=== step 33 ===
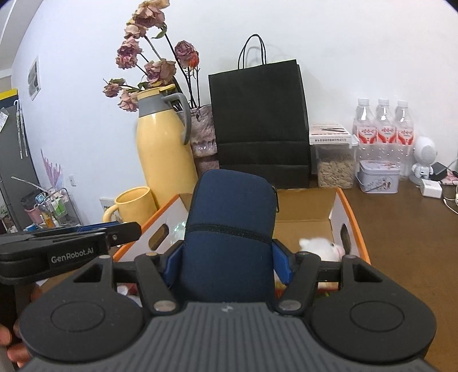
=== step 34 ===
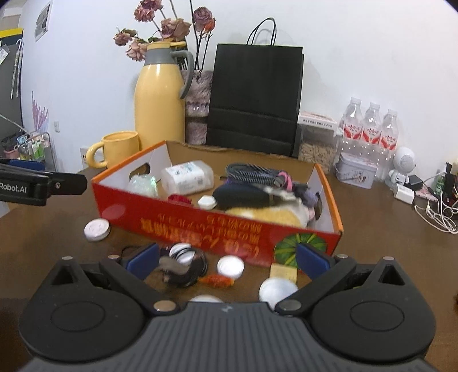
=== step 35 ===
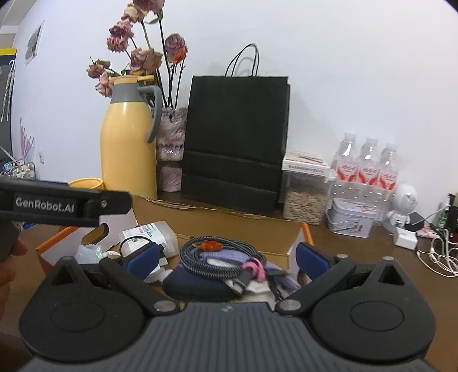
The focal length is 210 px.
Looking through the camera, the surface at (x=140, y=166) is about forty-five centimetres away.
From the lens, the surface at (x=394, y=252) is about thirty-five centimetres away.
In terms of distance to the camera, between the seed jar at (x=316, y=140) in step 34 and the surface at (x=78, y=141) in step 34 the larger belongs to the surface at (x=78, y=141) in step 34.
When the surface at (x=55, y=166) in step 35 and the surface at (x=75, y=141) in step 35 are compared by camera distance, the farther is the surface at (x=55, y=166) in step 35.
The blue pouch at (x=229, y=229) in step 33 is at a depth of twelve centimetres.
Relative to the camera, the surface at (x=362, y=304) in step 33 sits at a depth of five centimetres.
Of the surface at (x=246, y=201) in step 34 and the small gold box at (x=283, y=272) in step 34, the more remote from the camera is the surface at (x=246, y=201) in step 34.
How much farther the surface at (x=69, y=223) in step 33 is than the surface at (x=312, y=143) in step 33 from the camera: one hundred nine centimetres.
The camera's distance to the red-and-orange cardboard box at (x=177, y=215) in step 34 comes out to twenty-four centimetres.
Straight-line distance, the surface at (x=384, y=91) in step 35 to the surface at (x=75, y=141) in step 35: one hundred thirty centimetres.
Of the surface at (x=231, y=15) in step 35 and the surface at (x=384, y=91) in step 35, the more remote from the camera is the surface at (x=231, y=15) in step 35.
